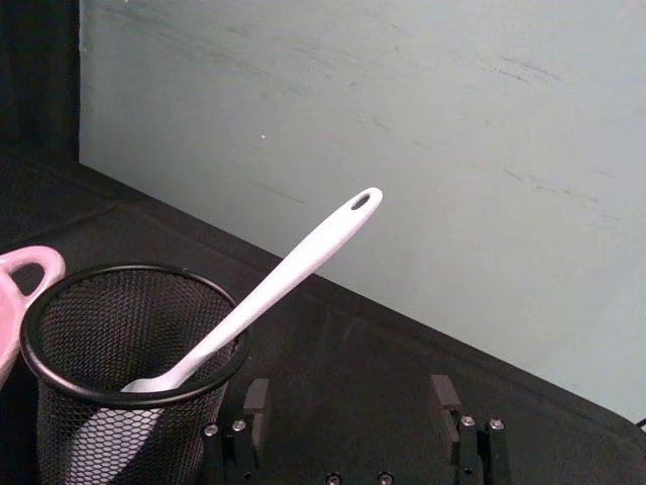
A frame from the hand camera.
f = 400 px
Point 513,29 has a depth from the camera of 0.559 meters.
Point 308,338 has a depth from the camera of 0.352 meters.
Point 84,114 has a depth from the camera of 0.836 meters.
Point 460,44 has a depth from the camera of 0.586 meters.
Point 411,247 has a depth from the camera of 0.722 meters.
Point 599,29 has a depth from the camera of 0.531 meters.
